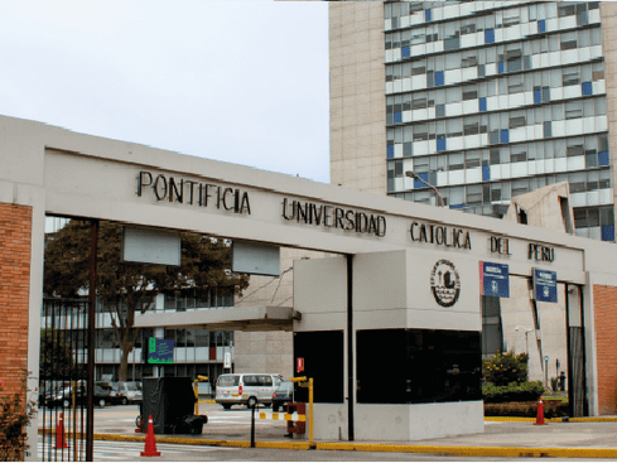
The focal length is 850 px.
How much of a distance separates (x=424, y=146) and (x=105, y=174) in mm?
61699

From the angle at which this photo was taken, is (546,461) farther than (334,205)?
No

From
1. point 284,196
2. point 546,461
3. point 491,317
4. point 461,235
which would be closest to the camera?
point 546,461

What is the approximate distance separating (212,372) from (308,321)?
165ft

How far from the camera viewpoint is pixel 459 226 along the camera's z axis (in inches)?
910

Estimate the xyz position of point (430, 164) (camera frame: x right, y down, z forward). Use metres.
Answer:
(10.85, -5.93, 75.37)

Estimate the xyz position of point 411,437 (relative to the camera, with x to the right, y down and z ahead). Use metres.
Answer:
(2.33, 4.62, 19.12)

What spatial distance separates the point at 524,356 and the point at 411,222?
51.4 ft

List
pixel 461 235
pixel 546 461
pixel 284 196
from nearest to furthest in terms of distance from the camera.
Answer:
pixel 546 461
pixel 284 196
pixel 461 235

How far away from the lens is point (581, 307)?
27444 mm

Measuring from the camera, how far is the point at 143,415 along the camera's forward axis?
24114 millimetres

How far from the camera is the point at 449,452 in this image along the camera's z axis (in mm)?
17039

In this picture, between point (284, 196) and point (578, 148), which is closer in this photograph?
point (284, 196)

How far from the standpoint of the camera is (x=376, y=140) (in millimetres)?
77562

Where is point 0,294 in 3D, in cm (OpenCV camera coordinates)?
(-488, 100, 1376)

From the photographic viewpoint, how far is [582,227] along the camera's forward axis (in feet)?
226

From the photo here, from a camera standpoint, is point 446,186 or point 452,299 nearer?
point 452,299

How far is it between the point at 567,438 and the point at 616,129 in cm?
5446

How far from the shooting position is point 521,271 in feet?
81.6

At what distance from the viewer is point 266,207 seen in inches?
735

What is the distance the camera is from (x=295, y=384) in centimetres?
2125

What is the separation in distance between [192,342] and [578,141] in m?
35.4

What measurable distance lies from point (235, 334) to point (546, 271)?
39.7 meters
